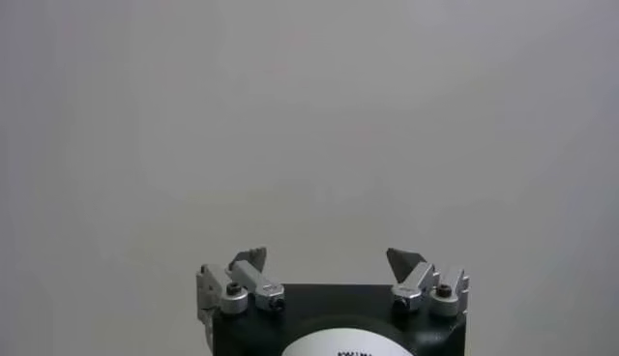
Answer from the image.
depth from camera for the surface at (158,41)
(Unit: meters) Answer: I'd estimate 0.408 meters.
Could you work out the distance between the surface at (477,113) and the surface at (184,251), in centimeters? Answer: 45.4 centimeters
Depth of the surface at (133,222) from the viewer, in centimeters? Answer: Approximately 43.6 centimeters.
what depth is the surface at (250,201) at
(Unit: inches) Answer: Roughly 17.3 inches from the viewpoint.
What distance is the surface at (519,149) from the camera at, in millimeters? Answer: It's 458 millimeters away.
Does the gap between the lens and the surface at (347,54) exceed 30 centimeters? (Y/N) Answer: Y
